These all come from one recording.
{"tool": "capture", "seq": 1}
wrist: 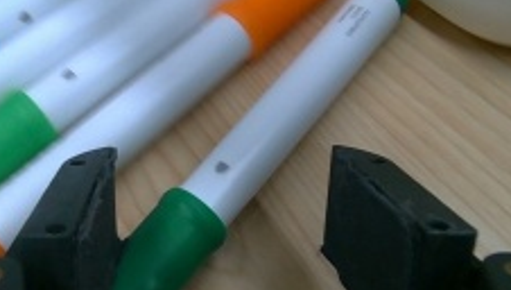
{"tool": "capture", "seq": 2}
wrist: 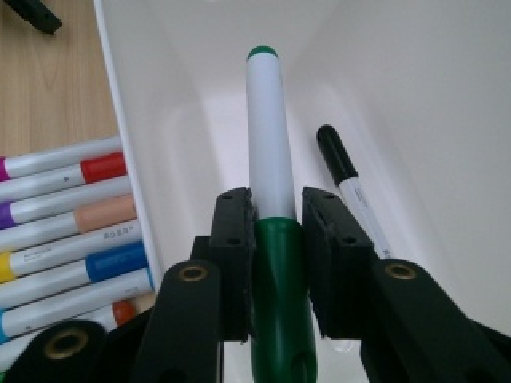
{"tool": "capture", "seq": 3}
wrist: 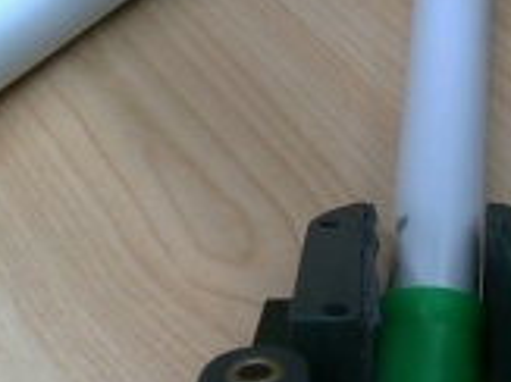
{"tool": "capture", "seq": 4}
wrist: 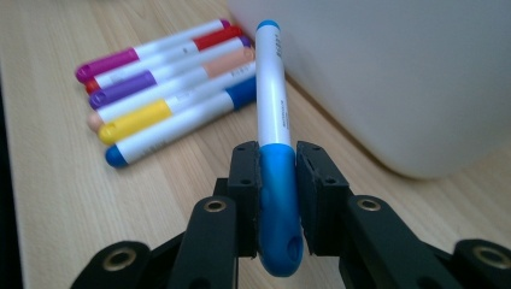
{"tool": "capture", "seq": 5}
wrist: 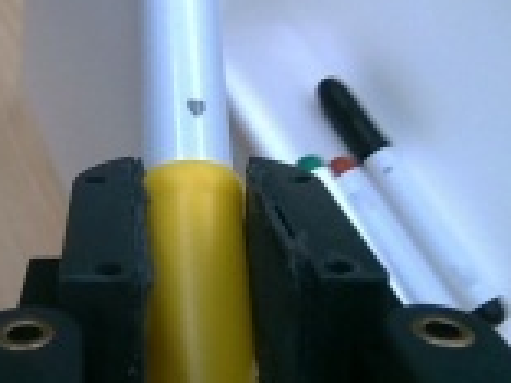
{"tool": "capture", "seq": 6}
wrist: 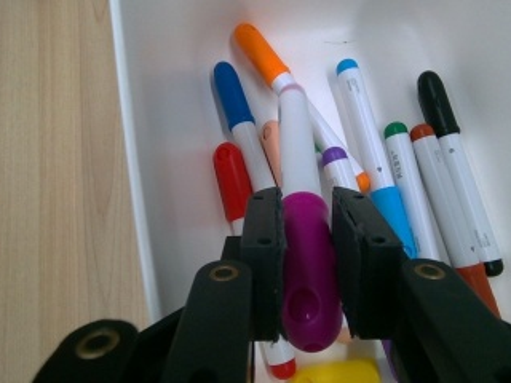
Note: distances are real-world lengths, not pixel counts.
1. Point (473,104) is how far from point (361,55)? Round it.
3 inches
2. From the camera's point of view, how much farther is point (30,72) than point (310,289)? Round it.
6 inches
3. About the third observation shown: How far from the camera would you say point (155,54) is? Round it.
6 inches
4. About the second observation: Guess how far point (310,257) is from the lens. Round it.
4 inches
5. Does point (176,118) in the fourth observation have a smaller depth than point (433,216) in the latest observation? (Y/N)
Y
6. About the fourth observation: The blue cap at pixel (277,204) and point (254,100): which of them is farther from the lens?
point (254,100)
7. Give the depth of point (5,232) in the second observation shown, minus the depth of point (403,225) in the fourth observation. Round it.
6 inches
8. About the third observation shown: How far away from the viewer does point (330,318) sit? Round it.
3 inches
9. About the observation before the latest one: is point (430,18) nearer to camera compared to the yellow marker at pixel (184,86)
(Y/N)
N
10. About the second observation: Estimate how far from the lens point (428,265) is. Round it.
9 inches
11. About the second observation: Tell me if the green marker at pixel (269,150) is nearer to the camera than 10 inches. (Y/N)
Y
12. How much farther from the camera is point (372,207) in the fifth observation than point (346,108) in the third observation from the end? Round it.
6 inches
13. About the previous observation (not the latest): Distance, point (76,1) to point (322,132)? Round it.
7 inches
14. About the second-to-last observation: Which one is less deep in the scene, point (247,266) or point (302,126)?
point (247,266)
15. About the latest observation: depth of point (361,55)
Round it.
9 inches
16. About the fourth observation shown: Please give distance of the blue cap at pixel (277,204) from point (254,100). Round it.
5 inches
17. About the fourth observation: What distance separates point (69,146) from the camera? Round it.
7 inches
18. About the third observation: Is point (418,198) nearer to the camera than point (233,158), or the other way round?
point (418,198)
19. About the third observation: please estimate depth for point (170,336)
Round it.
4 inches
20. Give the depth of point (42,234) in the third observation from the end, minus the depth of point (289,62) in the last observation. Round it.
-4 inches
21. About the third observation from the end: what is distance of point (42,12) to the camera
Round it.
10 inches
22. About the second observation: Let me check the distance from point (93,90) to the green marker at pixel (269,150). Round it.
8 inches
